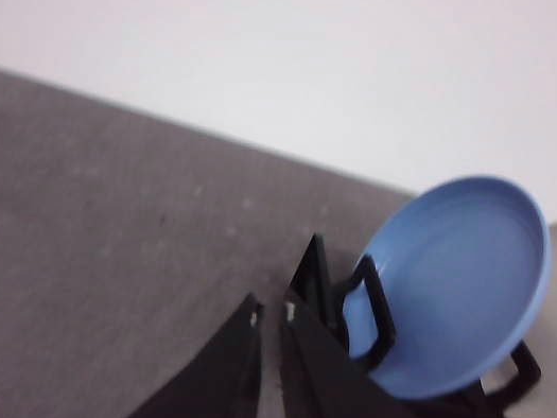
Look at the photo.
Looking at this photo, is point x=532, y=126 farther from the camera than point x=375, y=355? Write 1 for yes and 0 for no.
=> 1
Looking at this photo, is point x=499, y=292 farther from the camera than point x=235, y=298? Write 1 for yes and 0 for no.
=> 0
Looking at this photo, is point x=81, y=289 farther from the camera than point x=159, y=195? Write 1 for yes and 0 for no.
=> 0
